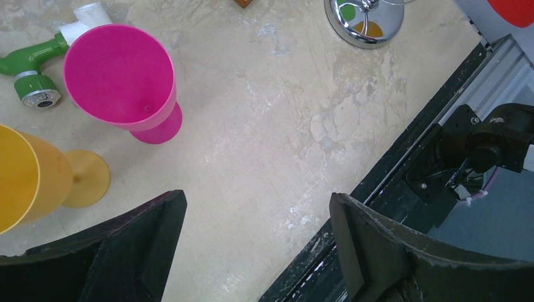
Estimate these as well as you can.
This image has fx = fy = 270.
| closer to fingertips, the yellow cup @ x=50, y=179 vs the green pipe fitting @ x=36, y=88 | the yellow cup |
